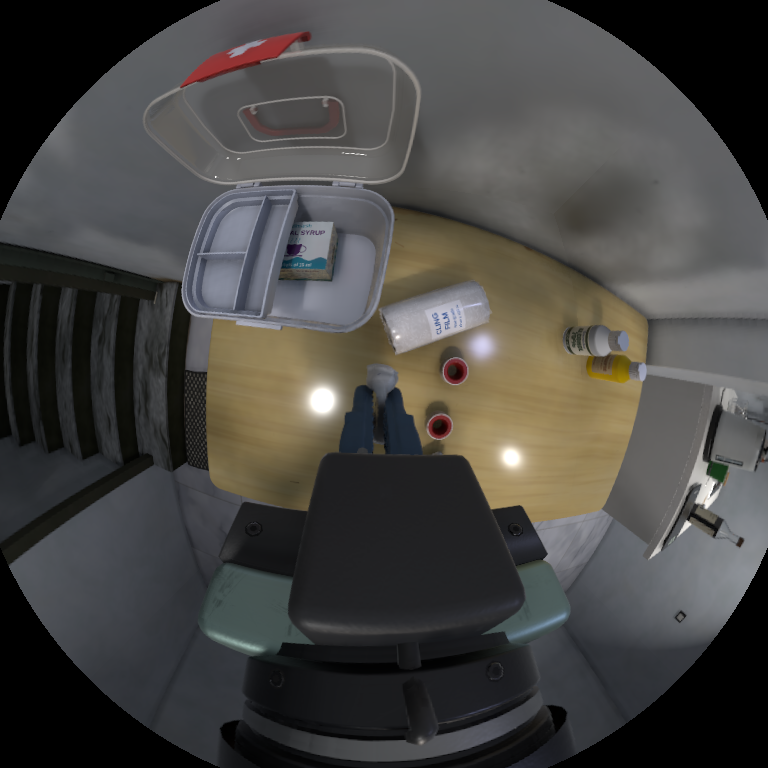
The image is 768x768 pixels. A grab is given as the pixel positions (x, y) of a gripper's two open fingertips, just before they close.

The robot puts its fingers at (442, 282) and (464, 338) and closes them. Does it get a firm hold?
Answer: Yes

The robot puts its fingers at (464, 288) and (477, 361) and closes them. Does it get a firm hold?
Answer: No

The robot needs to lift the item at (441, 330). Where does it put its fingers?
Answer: [[423, 284], [445, 346]]

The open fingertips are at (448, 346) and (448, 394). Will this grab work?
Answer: Yes

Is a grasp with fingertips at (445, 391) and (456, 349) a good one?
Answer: Yes

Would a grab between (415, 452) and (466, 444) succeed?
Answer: No

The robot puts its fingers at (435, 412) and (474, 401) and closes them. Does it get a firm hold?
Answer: No

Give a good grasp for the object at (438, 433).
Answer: [[421, 437], [452, 408]]

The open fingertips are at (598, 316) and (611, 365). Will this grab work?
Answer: Yes

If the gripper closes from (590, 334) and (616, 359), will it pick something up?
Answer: Yes

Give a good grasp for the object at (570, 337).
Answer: [[603, 321], [605, 361]]

